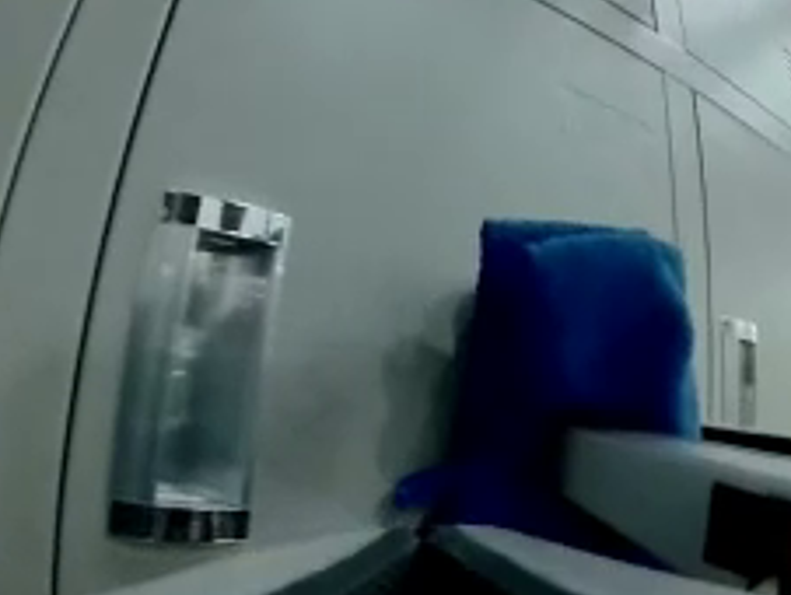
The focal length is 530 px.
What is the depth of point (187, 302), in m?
0.15
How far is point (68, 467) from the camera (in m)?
0.13
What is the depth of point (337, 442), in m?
0.17
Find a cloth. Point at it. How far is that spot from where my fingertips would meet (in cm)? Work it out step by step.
Where the fingertips would meet: at (462, 527), depth ~ 11.0 cm
Cloth: at (568, 376), depth ~ 15.2 cm
Forward = object depth - fingertip depth = 15.2 - 11.0 = 4.2 cm
Right of the fingertips ~ 3.4 cm
Down from the fingertips ~ -2.6 cm
Total distance = sqrt(forward**2 + right**2 + down**2) = sqrt(4.2**2 + 3.4**2 + (-2.6)**2) = 6.0 cm
